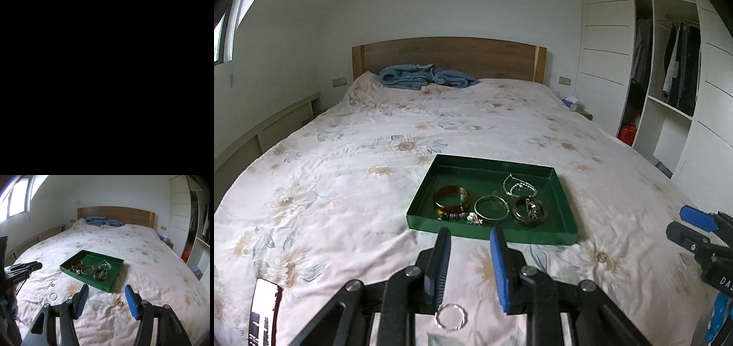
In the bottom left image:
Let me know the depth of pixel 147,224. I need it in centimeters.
approx. 151.3 centimeters
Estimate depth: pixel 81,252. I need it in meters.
approx. 0.541 meters
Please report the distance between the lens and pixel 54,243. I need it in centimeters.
approx. 77.4 centimeters
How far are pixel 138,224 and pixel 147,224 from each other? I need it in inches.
approx. 9.3 inches
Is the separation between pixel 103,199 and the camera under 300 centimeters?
yes
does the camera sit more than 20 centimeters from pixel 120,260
yes
